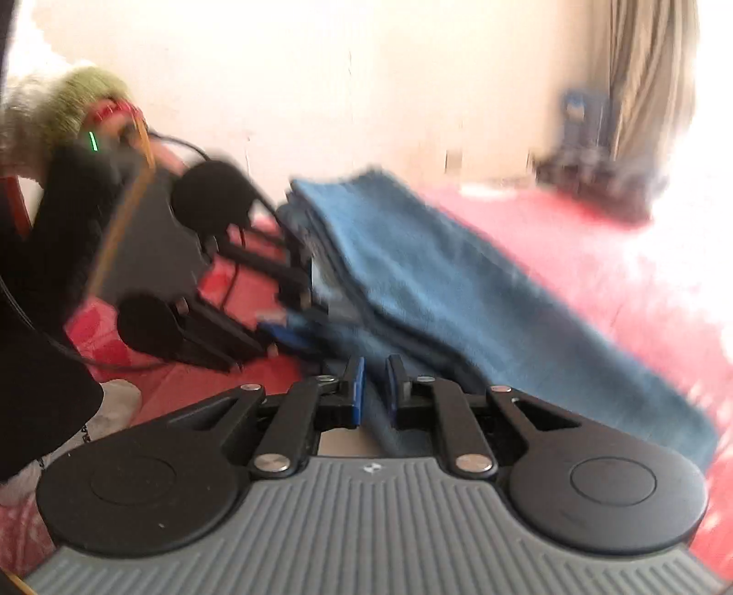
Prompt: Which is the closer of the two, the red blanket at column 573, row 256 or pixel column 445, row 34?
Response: The red blanket at column 573, row 256

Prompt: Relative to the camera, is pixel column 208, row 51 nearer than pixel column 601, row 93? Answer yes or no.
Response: Yes

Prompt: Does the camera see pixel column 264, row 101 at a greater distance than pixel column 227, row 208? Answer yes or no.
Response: Yes

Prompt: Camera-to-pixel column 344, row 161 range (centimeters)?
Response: Roughly 119 centimeters

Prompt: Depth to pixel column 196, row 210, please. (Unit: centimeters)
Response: Roughly 15 centimeters

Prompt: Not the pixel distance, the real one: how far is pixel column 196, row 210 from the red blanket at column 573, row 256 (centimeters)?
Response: Roughly 40 centimeters

